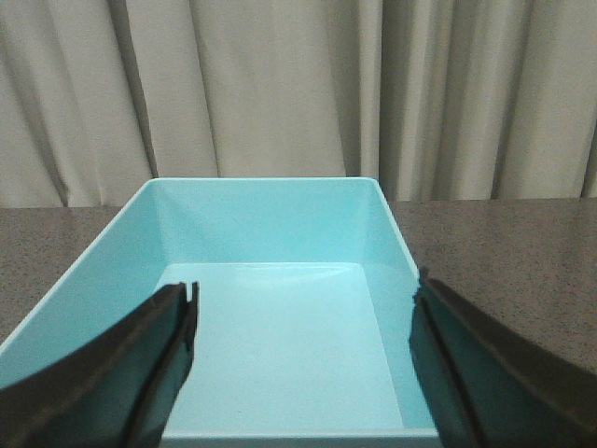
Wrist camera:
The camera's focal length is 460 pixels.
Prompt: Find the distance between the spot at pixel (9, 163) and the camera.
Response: 0.643 meters, roughly.

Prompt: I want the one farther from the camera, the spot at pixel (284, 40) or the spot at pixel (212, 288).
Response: The spot at pixel (284, 40) is more distant.

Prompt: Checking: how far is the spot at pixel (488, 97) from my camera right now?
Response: Roughly 0.631 meters.

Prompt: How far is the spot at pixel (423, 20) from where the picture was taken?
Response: Maybe 0.597 meters.

